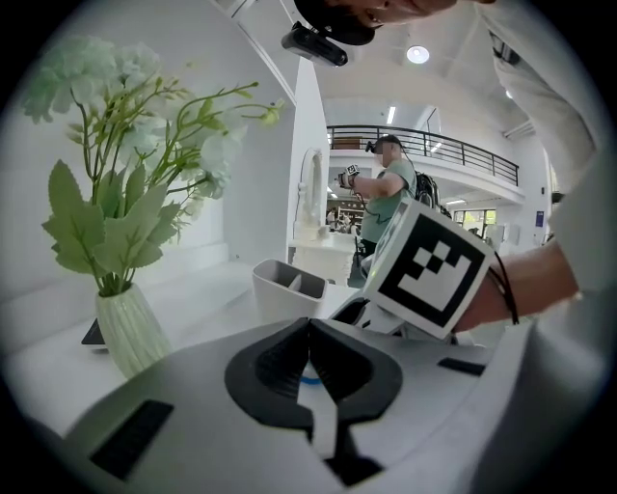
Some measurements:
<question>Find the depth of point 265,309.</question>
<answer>9.1 in</answer>
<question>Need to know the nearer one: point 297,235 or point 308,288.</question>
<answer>point 308,288</answer>
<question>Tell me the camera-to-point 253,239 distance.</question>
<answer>17.4 in</answer>
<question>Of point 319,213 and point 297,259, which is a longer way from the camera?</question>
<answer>point 319,213</answer>
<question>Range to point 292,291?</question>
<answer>8.2 in</answer>
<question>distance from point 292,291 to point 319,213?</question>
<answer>58.2 in</answer>
